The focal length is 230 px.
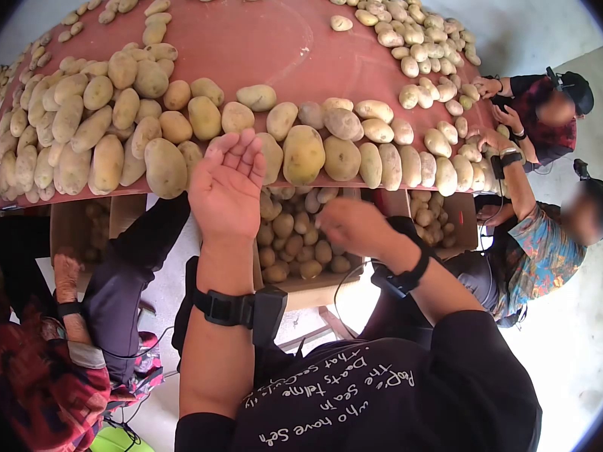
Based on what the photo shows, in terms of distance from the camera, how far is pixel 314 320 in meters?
0.81

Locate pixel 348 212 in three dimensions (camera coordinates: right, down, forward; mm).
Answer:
(70, -20, 342)

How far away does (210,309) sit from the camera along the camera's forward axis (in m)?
0.22

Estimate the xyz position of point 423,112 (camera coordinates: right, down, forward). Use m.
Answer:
(0.319, -0.294, 0.493)

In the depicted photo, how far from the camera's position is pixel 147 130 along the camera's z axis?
0.26 meters

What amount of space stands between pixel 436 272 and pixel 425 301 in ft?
0.17

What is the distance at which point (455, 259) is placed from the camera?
624 millimetres

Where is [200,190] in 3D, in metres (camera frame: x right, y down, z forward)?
(-0.099, -0.035, 0.210)

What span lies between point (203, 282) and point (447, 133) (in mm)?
612

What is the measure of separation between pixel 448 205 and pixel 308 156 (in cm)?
82.7

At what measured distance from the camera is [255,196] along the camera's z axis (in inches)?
11.10

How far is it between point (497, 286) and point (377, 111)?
689mm

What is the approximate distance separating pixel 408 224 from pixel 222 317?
0.56 meters

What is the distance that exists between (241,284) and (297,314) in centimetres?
62.5

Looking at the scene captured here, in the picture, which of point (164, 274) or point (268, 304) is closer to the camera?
point (268, 304)

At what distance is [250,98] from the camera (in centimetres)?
35.7

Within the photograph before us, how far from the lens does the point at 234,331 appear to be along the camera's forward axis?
0.24m

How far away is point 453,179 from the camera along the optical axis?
45.2 cm

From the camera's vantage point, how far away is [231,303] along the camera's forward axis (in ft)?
0.75
